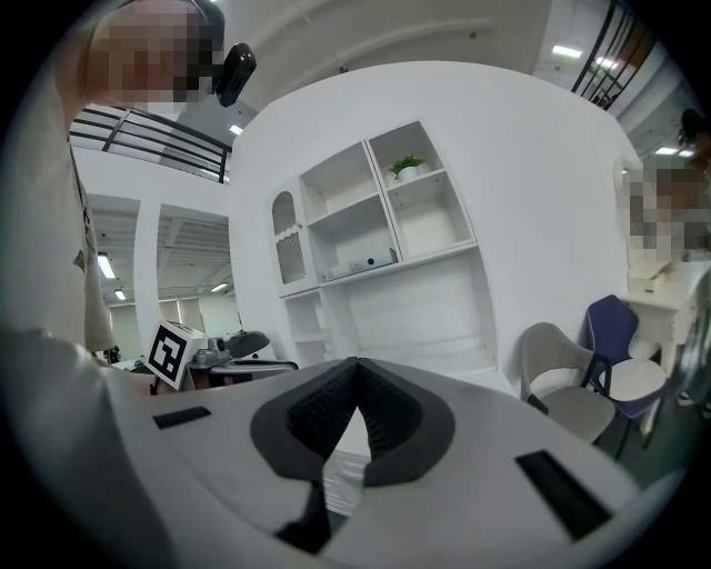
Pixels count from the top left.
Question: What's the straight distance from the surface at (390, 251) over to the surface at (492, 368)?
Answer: 64.7cm.

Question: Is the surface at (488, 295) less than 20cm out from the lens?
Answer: No.

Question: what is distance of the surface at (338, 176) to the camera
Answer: 91.9cm.

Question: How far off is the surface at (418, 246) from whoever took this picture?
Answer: 85.0cm.

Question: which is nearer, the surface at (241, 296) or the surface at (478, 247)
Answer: The surface at (478, 247).

